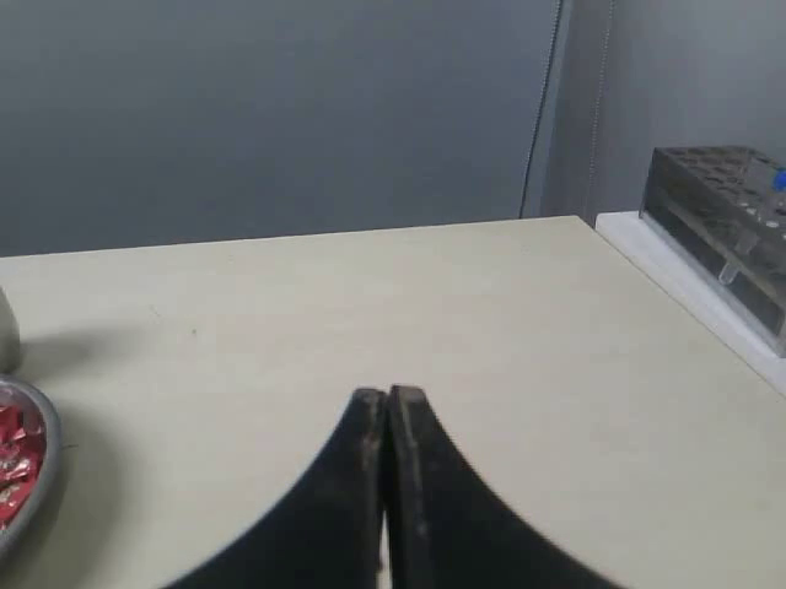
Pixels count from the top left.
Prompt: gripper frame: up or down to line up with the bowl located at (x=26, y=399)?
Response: down

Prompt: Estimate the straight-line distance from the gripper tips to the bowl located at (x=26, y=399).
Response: 37.7 centimetres

